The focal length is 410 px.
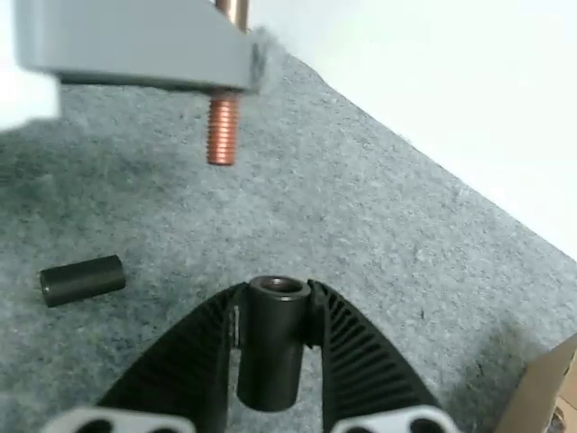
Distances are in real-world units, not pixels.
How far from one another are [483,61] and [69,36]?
1.313 feet

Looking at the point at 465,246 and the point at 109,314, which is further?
the point at 465,246

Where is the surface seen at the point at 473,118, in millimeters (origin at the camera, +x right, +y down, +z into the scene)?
(173, -97, 404)

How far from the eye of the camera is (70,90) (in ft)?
0.981

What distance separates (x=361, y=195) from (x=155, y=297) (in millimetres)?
193

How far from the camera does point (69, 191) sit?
0.769 ft

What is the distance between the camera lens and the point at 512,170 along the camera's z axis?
1.311 ft

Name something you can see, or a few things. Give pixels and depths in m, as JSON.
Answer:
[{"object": "carpet", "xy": [406, 226], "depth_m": 0.330}, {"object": "held sleeve", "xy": [271, 353], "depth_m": 0.116}, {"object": "loose sleeve", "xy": [82, 280], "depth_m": 0.187}]

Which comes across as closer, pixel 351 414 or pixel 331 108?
pixel 351 414

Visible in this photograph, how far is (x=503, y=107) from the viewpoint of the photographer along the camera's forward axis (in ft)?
1.263

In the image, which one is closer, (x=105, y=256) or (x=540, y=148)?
(x=105, y=256)

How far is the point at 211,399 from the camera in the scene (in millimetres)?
81

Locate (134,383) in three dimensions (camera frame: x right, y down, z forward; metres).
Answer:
(-0.032, 0.033, 0.081)

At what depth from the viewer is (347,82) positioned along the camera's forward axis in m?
0.471

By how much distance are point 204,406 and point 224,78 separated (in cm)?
7.6

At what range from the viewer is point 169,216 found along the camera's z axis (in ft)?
0.814

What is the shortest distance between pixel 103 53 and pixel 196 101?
0.299 metres

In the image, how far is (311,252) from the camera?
0.270 m
